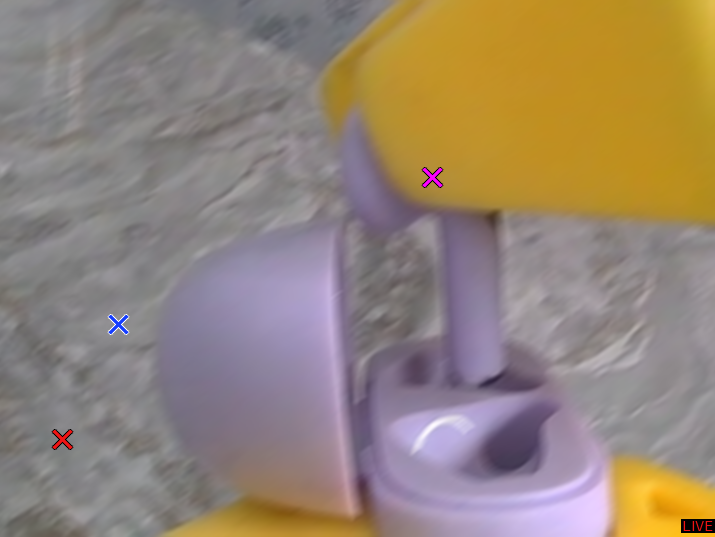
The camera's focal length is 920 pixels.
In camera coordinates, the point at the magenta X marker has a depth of 7 cm.
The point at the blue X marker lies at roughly 44 cm from the camera.
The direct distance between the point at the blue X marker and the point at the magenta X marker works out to 39 cm.
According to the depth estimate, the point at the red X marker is 39 cm from the camera.
